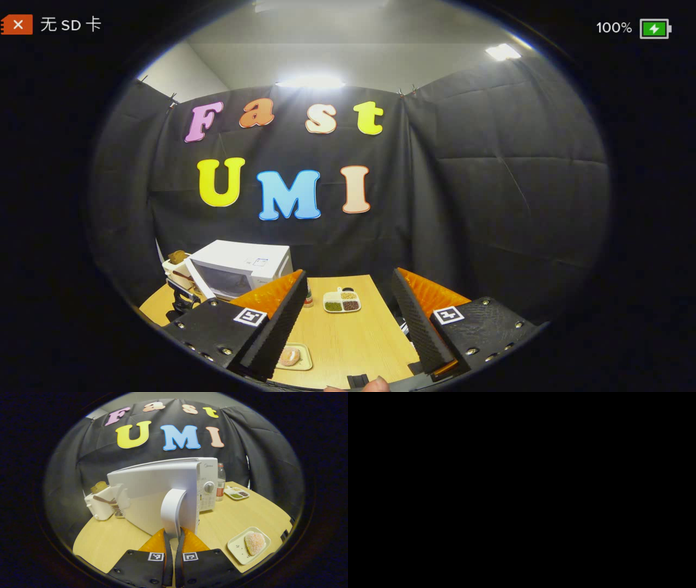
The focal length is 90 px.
ok so the spot at pixel column 174, row 431 and the spot at pixel column 191, row 448, which one is further away from the camera in this shot
spot at pixel column 191, row 448
ok so the spot at pixel column 138, row 517 and the door handle located at column 172, row 512, which one is further away from the camera in this shot
spot at pixel column 138, row 517
ok so the microwave located at column 163, row 487 and the spot at pixel column 107, row 488, which one is further away from the camera in this shot
spot at pixel column 107, row 488
ok so the spot at pixel column 182, row 523 and the spot at pixel column 189, row 451, which one is further away from the camera in this shot
spot at pixel column 189, row 451
What is the Euclidean distance between the spot at pixel column 182, row 523 and the microwave located at column 163, row 487 (inches)?
3.2
In this picture, how far from the camera is the spot at pixel column 240, row 512 (inches)?
13.2
